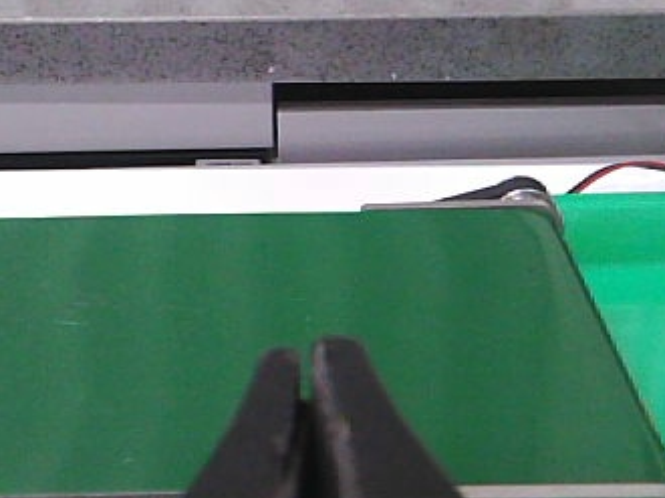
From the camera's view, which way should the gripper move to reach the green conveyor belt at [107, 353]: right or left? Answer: Left.
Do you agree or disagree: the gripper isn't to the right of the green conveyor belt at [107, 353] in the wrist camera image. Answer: Disagree.
